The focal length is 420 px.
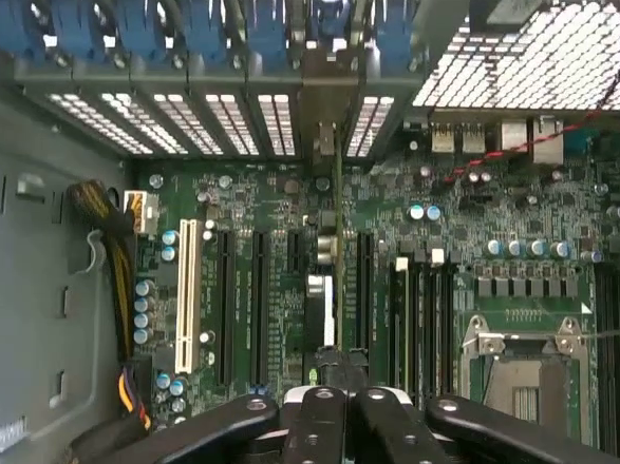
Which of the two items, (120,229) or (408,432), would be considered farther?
(120,229)

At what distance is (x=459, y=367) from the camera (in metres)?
0.238

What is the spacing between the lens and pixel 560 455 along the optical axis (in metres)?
0.079

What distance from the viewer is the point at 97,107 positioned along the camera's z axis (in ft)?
0.555

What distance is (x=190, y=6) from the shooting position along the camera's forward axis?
12.6 centimetres

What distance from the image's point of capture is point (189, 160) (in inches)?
9.92

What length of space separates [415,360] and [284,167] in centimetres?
13.7

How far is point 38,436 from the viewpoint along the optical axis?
0.171 meters

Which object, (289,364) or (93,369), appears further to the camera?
(289,364)

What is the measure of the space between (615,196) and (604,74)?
0.104m

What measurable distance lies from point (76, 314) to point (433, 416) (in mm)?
174

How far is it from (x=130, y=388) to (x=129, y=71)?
6.05 inches

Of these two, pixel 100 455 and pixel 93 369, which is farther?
pixel 93 369

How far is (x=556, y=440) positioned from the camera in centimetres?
8.4

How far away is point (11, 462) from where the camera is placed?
15.6cm

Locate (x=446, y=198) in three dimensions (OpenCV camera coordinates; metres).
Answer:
(0.082, -0.020, 0.250)

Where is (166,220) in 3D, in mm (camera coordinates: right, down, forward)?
(-85, -6, 248)

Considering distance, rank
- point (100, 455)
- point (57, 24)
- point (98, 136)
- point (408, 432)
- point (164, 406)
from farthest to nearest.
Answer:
point (164, 406) > point (98, 136) > point (100, 455) > point (57, 24) > point (408, 432)

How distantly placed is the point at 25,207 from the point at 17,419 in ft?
0.270

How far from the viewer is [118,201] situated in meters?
0.242

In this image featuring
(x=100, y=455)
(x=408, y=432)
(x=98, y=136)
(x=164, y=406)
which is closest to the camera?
(x=408, y=432)

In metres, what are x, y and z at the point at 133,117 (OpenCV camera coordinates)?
(-0.077, -0.050, 0.182)

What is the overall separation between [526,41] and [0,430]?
24.1 centimetres
